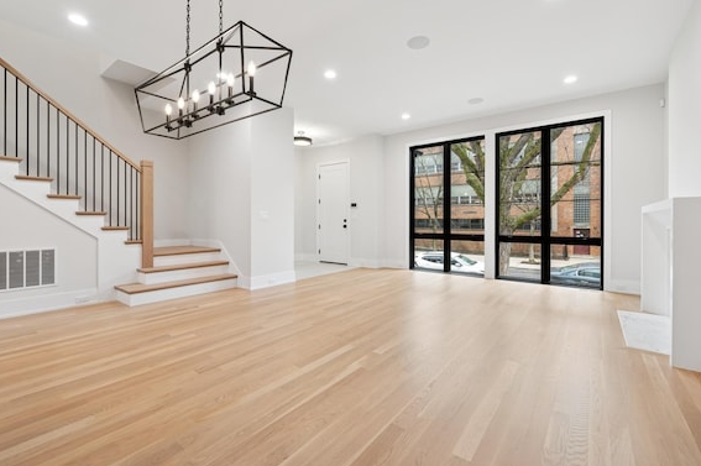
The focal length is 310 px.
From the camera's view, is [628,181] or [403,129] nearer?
[628,181]

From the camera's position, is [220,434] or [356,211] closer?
[220,434]

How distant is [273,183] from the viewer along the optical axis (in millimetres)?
5399

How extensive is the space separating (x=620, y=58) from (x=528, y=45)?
1.35m

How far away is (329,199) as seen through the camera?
816cm

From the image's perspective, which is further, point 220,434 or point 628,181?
point 628,181

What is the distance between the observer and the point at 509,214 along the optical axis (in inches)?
230

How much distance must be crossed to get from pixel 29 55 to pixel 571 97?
8.54 metres

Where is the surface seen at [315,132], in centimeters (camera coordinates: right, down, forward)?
(-81, -236, 724)

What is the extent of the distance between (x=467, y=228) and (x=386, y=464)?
552 centimetres

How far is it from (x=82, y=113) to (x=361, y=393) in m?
6.31

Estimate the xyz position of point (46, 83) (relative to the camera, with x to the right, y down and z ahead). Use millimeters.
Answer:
(-4769, -2354, 4844)

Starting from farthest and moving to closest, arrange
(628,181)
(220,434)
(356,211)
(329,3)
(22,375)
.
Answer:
1. (356,211)
2. (628,181)
3. (329,3)
4. (22,375)
5. (220,434)

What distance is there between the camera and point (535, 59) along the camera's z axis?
385 centimetres

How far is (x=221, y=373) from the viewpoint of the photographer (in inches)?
90.3

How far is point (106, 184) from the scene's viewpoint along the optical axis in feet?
17.9

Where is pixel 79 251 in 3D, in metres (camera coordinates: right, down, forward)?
(-3.55, 0.24, 4.13)

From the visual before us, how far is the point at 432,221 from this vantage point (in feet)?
22.6

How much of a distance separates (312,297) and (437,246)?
340 centimetres

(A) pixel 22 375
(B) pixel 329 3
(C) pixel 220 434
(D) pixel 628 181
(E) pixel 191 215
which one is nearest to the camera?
(C) pixel 220 434

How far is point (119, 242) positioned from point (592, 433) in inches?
214

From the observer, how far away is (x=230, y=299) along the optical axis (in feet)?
14.6

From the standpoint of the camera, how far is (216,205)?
18.8 ft
